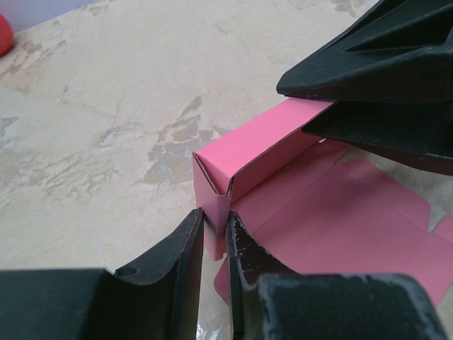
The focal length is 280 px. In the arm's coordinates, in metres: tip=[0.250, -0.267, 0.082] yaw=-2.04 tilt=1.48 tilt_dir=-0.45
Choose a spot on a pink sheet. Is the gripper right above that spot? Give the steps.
Pink sheet: at (326, 216)
Going straight down, the gripper lands at: (215, 217)
Offset right in the picture ≈ 0.067 m
Offset up in the picture ≈ 0.024 m
Picture right, in the arm's axes = (cos(yaw), sin(yaw)) = (cos(-2.04), sin(-2.04)) = (-0.452, -0.892)
Picture up, in the arm's axes = (-sin(yaw), cos(yaw)) = (0.892, -0.452)
Move = offset right · picture right + offset up · picture up = 0.067 · (-0.452, -0.892) + 0.024 · (0.892, -0.452) = (-0.009, -0.071) m
Goal = tip + move = (0.250, -0.267) + (-0.009, -0.071) = (0.241, -0.338) m
Distance to move = √((-0.009)² + (-0.071)²) = 0.072 m
Lined up (within 0.02 m)? 0.072 ≥ 0.02, so no
